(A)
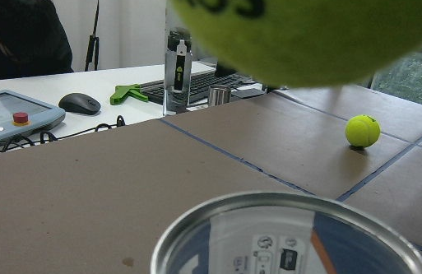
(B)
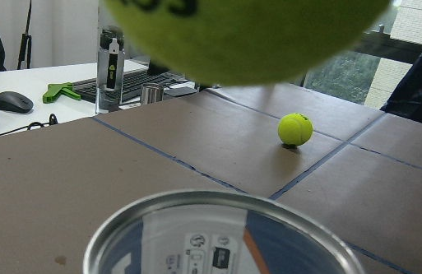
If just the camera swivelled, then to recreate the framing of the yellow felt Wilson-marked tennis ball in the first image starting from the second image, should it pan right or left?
Left.
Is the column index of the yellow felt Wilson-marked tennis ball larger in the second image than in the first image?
No.
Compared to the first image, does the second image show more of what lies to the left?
No.
